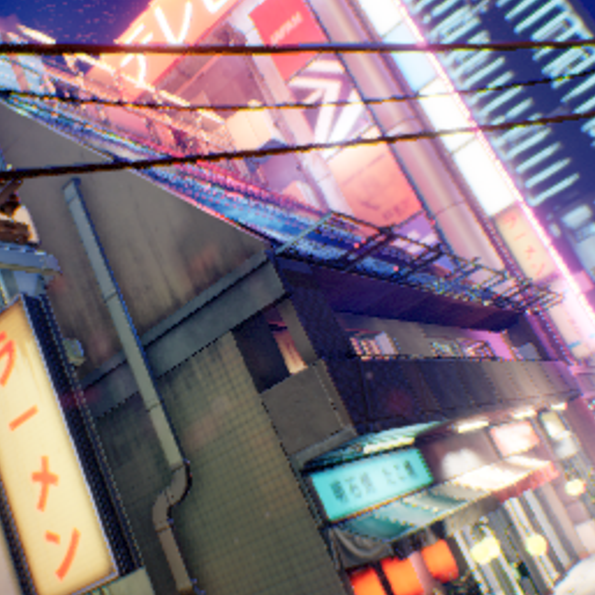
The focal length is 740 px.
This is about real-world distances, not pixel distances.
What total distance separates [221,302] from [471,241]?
22078mm

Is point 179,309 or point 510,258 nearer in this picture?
point 179,309

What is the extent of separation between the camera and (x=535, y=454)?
2231 centimetres

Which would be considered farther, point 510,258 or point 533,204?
point 533,204

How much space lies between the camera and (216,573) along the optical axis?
11380 millimetres

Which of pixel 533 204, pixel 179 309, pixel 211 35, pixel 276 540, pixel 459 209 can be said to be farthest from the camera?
pixel 533 204

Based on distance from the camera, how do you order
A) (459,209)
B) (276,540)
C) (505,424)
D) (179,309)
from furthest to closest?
(459,209), (505,424), (179,309), (276,540)

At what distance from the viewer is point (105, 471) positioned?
7.92m

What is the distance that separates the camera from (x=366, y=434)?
426 inches

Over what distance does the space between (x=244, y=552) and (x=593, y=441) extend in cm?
2171

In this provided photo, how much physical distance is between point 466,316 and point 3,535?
1648 centimetres

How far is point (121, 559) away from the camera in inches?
294

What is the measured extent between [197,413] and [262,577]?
8.88 feet

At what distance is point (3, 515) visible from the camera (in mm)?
8373

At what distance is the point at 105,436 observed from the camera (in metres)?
12.7

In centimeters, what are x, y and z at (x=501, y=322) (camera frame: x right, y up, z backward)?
(662, -92, -2584)

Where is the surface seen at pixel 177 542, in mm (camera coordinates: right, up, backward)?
(-1963, -3939, -11520)

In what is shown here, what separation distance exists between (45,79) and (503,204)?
20.1m

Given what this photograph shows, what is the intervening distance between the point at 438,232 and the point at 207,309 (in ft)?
72.8

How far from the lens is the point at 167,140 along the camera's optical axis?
27.9 metres

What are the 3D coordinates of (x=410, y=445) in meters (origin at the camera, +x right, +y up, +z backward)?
(2.13, -2.93, -14.79)

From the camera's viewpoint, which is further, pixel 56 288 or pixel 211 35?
pixel 211 35

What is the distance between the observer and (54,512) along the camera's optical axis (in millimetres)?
7837
